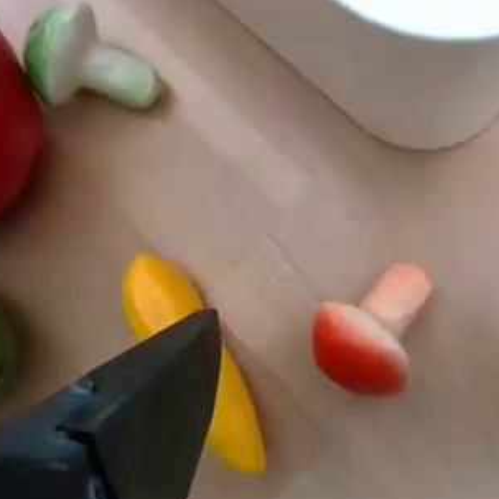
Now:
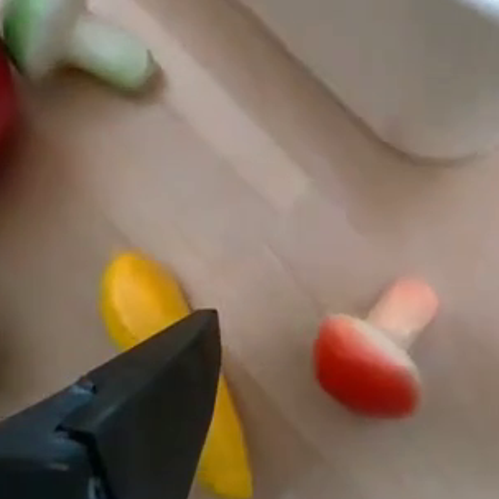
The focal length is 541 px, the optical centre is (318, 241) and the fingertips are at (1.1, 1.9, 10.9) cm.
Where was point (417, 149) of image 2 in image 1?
[407, 142]
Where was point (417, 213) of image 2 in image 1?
[410, 201]
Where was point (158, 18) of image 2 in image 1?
[163, 38]
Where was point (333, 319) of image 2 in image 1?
[328, 308]
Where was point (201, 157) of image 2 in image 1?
[208, 163]
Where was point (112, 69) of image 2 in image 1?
[124, 92]
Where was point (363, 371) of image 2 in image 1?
[354, 355]
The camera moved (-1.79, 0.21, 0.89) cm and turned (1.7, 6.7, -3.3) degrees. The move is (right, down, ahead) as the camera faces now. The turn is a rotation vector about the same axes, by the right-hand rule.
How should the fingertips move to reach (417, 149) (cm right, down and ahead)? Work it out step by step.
In image 1: (407, 142)
Lens distortion: small
With the camera's turn undone = (407, 142) rotated by (-1.7, -6.7, 3.3) degrees = (348, 163)
Shift in x = 348 - 417 = -69 px
Pixels from centre = 348 - 318 = 30 px
Depth = (focal length · move right - pixels from centre · move ahead) / shift = (541 · (-1.79) - 30 · 0.89) / (-69) = (-968.39 - 26.7) / (-69) = -995.09 / (-69) = 14.4 cm
Right of the camera = (x - centre x) · depth / focal length = (417 - 318) · 14.4 / 541 = 2.6 cm
Down from the camera = (y - centre y) · depth / focal length = (149 - 241) · 14.4 / 541 = -2.4 cm
Offset = (right, down, depth) - fingertips = (2.6, -2.4, 14.4) - (1.1, 1.9, 10.9) = (1.5, -4.3, 3.5) cm
If I closed now, would that point be between the fingertips? no
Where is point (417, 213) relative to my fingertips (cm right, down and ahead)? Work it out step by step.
In image 1: (410, 201)
Lens distortion: small
With the camera's turn undone = (410, 201) rotated by (-1.7, -6.7, 3.3) degrees = (347, 221)
Shift in x = 347 - 417 = -70 px
Pixels from centre = 347 - 318 = 29 px
Depth = (focal length · move right - pixels from centre · move ahead) / shift = (541 · (-1.79) - 29 · 0.89) / (-70) = (-968.39 - 25.81) / (-70) = -994.2 / (-70) = 14.2 cm
Right of the camera = (x - centre x) · depth / focal length = (417 - 318) · 14.2 / 541 = 2.6 cm
Down from the camera = (y - centre y) · depth / focal length = (213 - 241) · 14.2 / 541 = -0.7 cm
Offset = (right, down, depth) - fingertips = (2.6, -0.7, 14.2) - (1.1, 1.9, 10.9) = (1.5, -2.6, 3.3) cm
If I closed now, would that point be between the fingertips? no
